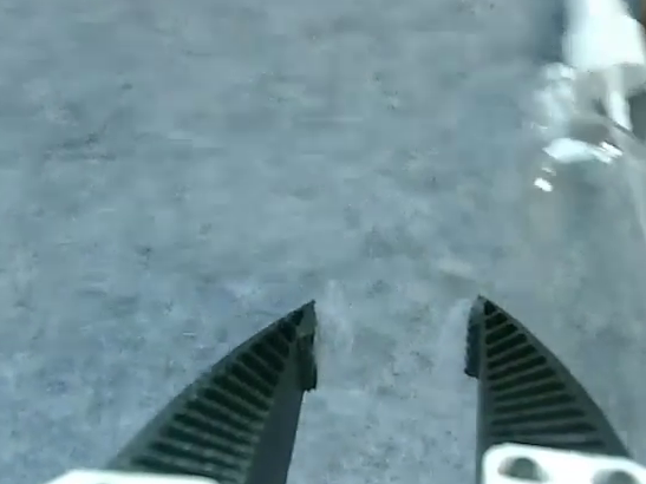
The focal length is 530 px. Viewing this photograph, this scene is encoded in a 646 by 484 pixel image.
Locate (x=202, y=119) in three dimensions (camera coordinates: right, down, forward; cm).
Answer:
(-4.6, -4.7, 20.5)

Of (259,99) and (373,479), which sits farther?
(259,99)

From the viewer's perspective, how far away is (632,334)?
6.23 inches

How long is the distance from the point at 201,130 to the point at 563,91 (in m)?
0.13

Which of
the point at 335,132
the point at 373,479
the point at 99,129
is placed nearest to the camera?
the point at 373,479

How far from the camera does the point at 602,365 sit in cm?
15.8

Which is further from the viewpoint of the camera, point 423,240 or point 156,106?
point 156,106

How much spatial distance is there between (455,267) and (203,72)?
0.12 meters

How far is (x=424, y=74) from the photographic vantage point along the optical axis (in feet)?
0.62

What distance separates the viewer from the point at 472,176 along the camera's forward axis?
178 mm

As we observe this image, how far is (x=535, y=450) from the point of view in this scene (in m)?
0.08

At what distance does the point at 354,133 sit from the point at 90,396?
13.3 cm

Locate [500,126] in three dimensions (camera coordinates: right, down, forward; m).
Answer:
(0.060, -0.039, 0.179)

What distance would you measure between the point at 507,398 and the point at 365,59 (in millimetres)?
138

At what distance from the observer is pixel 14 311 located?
0.21m

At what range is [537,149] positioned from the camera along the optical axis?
17.5 cm

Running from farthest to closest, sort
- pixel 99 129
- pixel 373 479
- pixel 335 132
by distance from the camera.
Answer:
1. pixel 99 129
2. pixel 335 132
3. pixel 373 479

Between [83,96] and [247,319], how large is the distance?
115 mm

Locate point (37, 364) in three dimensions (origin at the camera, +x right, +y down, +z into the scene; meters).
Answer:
(-0.105, 0.045, 0.202)

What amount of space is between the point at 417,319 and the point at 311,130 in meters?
0.08

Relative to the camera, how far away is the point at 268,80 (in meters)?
0.20

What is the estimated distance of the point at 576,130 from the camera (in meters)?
0.17
